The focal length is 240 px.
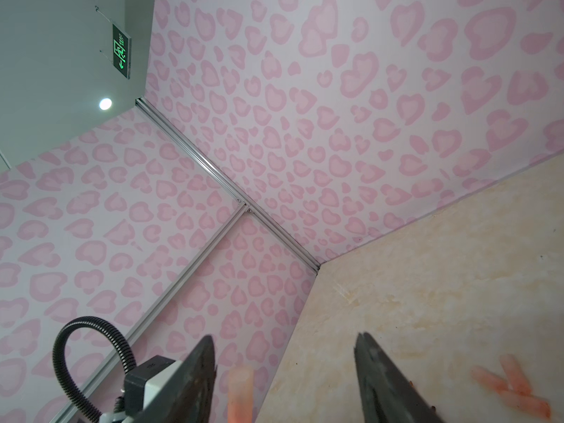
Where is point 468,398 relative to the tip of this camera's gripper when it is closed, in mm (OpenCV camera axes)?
(243, 177, 210)

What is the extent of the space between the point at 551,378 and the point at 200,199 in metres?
0.92

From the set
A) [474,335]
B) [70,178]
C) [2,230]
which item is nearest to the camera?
[474,335]

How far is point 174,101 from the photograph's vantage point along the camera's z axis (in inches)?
34.57

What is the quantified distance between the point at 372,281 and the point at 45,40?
2.36 meters

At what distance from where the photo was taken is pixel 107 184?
0.78 metres

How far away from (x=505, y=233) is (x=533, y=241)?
47 millimetres

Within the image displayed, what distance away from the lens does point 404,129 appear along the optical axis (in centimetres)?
56.9

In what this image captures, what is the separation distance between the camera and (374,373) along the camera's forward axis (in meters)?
0.07

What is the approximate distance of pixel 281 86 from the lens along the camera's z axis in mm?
660

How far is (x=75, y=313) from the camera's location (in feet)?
2.02

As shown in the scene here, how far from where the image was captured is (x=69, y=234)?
677mm

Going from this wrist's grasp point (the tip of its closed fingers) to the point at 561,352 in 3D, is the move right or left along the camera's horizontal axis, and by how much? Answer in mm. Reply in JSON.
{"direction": "right", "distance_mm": 317}

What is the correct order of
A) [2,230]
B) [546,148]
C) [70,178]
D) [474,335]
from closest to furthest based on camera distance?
1. [474,335]
2. [546,148]
3. [2,230]
4. [70,178]

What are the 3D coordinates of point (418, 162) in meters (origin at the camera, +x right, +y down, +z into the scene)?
(0.344, -0.116, 0.596)

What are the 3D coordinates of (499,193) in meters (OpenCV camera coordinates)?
(0.447, -0.035, 0.483)

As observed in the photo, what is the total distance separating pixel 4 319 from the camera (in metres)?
0.55

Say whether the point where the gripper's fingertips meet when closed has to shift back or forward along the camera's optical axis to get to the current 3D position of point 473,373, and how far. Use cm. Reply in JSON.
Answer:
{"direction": "forward", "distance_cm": 22.2}

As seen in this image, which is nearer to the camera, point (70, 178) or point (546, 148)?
point (546, 148)

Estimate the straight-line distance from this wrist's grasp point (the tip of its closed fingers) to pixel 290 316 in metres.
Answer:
0.87

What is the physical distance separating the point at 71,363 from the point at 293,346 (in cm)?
56.8

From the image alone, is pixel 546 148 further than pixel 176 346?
No

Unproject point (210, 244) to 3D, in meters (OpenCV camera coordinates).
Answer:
(-0.248, 0.107, 0.827)

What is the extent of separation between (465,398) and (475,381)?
0.96 inches

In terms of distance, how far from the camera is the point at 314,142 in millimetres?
707

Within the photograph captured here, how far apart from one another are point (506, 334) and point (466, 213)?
0.27 m

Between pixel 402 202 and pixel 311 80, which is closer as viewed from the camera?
pixel 311 80
